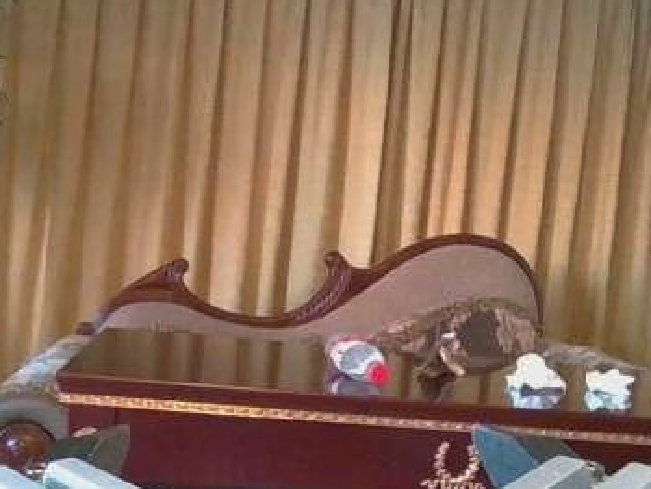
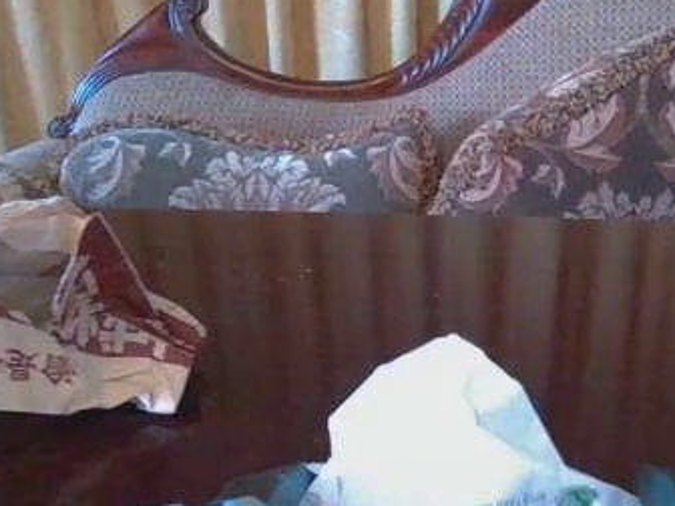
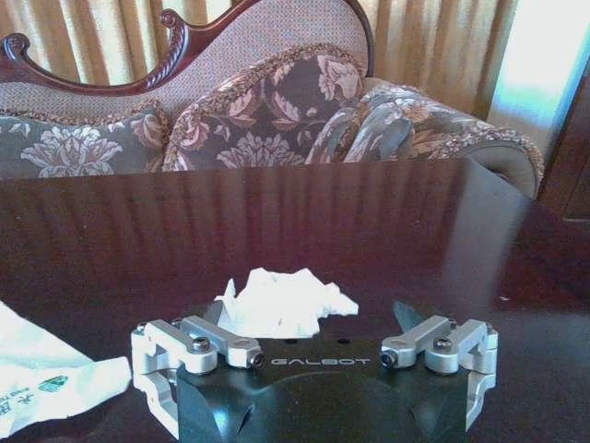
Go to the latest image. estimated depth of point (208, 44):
1.42 m
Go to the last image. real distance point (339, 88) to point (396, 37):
1.05 m
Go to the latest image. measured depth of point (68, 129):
1.26 m
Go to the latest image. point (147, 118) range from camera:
1.31 m
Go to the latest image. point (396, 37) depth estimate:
2.04 m
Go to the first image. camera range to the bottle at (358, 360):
1.17 m
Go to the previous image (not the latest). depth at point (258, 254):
0.44 m
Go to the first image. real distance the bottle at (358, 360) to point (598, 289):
2.59 m
